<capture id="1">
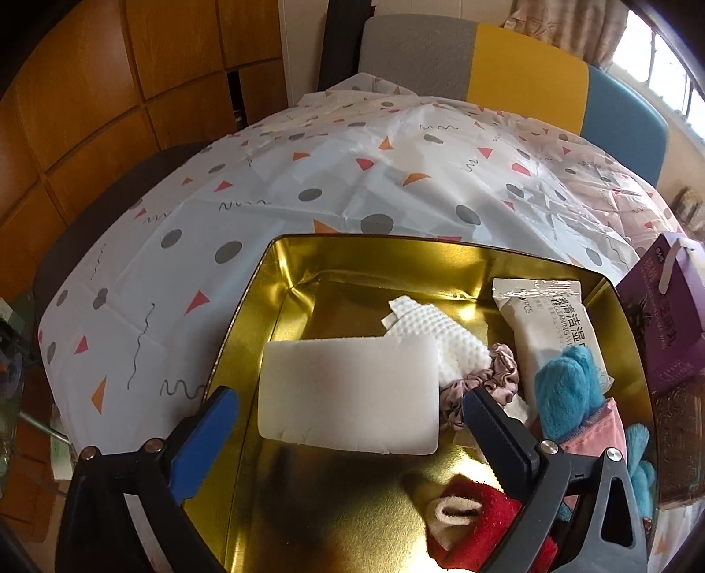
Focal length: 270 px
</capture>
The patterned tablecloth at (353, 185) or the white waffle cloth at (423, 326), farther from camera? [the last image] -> Comparing how far the patterned tablecloth at (353, 185) and the white waffle cloth at (423, 326) are from the camera, the farther is the patterned tablecloth.
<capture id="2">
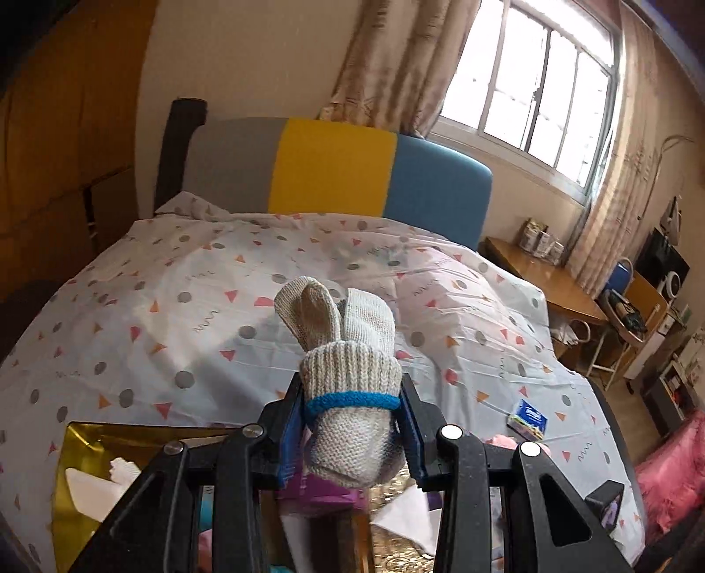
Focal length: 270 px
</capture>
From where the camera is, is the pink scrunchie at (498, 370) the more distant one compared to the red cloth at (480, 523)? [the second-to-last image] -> yes
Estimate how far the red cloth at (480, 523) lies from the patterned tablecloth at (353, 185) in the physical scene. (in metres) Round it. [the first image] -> Measured in 3D, the distance from the patterned tablecloth at (353, 185) to the red cloth at (480, 523) is 0.32m.
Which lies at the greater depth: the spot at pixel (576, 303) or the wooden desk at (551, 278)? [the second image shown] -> Ranking the spot at pixel (576, 303) and the wooden desk at (551, 278) by depth, the farther comes out as the wooden desk at (551, 278).
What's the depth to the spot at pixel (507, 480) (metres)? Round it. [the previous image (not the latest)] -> The camera's distance to the spot at pixel (507, 480) comes out to 0.06m.
